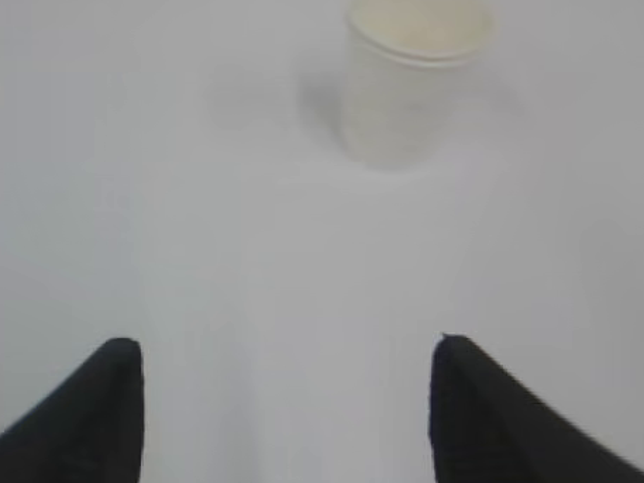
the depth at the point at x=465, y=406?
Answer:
It's roughly 10.3 cm from the lens.
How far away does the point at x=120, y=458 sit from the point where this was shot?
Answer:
Depth: 10.4 cm.
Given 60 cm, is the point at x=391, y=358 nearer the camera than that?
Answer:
yes
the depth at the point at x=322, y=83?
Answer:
43.3 cm from the camera.
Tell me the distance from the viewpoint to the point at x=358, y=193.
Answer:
37.4 cm.
